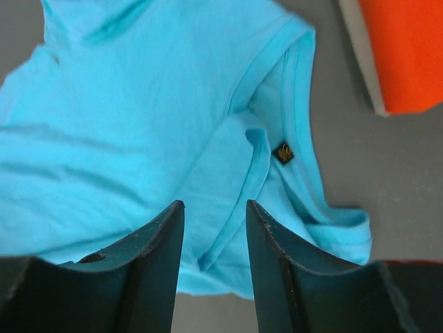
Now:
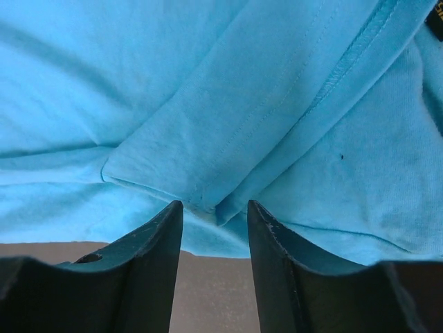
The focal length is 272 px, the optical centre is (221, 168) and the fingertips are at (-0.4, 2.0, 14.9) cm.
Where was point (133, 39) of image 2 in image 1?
[151, 173]
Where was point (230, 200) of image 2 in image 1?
[208, 255]
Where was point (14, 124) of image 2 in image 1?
[84, 224]
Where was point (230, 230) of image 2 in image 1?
[210, 275]
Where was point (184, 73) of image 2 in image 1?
[176, 188]
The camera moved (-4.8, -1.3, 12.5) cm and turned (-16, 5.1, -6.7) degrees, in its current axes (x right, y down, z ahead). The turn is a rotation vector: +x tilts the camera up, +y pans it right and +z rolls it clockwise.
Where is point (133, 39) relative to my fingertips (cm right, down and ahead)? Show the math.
Same point in image 1: (151, 173)
Lens distortion: small
Without the rotation = (151, 173) rotated by (16, -5.1, 6.7) degrees = (126, 84)
Parallax in y = 84 − 39 = 45 px
Pixels from centre = 84 − 168 = -84 px
Depth = (focal length × move down − pixels from centre × move ahead) ÷ parallax = (272 × (-1.3) − (-84) × 12.5) ÷ 45 = (-353.6 − (-1050)) ÷ 45 = 696.4 ÷ 45 = 15.5 cm
Right of the camera = (x − centre x) × depth ÷ focal length = (133 − 221) × 15.5 ÷ 272 = -5.0 cm
Down from the camera = (y − centre y) × depth ÷ focal length = (39 − 168) × 15.5 ÷ 272 = -7.4 cm
Offset = (right, down, depth) − fingertips = (-5.0, -7.4, 15.5) − (-0.4, 2.0, 14.9) = (-4.6, -9.4, 0.6) cm
Would closing now pinch that exact spot? no
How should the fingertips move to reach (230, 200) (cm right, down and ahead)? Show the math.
Same point in image 1: (208, 255)
Lens distortion: small
Without the rotation = (208, 255) rotated by (16, -5.1, 6.7) degrees = (179, 173)
Parallax in x = 179 − 230 = -51 px
Pixels from centre = 179 − 221 = -42 px
Depth = (focal length × move right − pixels from centre × move ahead) ÷ parallax = (272 × (-4.8) − (-42) × 12.5) ÷ (-51) = (-1305.6 − (-525)) ÷ (-51) = -780.6 ÷ (-51) = 15.3 cm
Right of the camera = (x − centre x) × depth ÷ focal length = (230 − 221) × 15.3 ÷ 272 = 0.5 cm
Down from the camera = (y − centre y) × depth ÷ focal length = (200 − 168) × 15.3 ÷ 272 = 1.8 cm
Offset = (right, down, depth) − fingertips = (0.5, 1.8, 15.3) − (-0.4, 2.0, 14.9) = (0.9, -0.2, 0.4) cm
Would closing now pinch that exact spot? maybe
